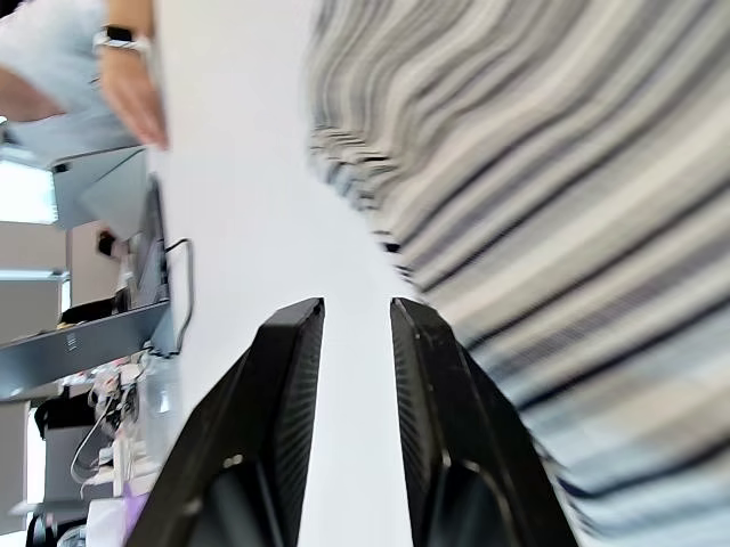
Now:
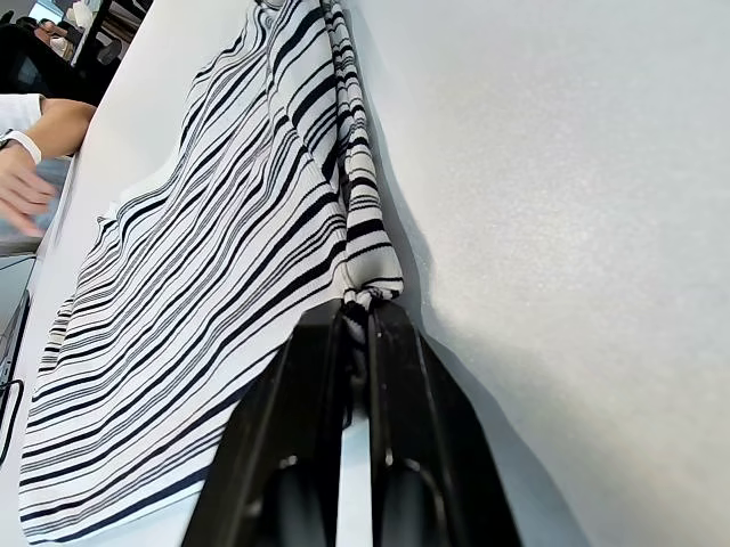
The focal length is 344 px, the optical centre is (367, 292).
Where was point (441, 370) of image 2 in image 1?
on the gripper
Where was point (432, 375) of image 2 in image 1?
on the gripper
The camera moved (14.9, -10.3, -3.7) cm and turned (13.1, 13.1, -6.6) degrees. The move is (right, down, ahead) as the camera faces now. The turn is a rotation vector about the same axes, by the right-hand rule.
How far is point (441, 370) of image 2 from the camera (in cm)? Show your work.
In image 1: it moves with the camera, so can't triangulate
Depth by eye ≈ 6.7 cm
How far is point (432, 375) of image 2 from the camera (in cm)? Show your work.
In image 1: it moves with the camera, so can't triangulate
Depth by eye ≈ 6.6 cm
